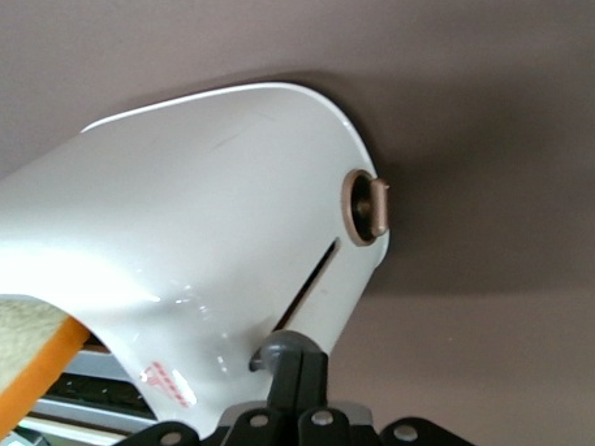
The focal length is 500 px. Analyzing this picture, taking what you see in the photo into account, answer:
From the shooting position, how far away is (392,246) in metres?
0.316

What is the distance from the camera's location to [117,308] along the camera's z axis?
0.173 m

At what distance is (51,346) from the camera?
0.687 feet

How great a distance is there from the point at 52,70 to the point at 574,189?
0.345 metres

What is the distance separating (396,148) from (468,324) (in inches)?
5.23

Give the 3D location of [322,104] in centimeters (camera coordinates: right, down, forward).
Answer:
(1.3, -6.2, 26.0)

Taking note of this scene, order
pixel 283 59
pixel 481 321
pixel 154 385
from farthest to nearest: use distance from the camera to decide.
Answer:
pixel 481 321 → pixel 283 59 → pixel 154 385

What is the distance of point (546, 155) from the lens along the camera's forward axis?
0.786ft

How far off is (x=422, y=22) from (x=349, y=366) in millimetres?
273

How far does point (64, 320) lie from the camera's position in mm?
215

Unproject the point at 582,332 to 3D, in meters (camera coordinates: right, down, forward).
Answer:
(0.171, 0.066, 0.289)

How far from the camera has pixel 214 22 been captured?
28.1 centimetres

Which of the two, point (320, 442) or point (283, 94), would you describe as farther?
point (283, 94)

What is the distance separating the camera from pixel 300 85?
0.279 metres

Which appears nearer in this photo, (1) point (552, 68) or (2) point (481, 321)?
(1) point (552, 68)

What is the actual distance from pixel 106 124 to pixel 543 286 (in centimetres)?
28.1

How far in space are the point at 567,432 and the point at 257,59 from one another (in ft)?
1.072

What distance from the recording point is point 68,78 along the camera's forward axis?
358mm

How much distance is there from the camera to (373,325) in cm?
36.6

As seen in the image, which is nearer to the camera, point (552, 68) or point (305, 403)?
point (305, 403)

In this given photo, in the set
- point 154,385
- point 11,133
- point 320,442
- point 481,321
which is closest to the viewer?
point 320,442

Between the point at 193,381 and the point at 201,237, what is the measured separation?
0.051m

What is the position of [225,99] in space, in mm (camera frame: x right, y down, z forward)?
(-38, -66, 268)
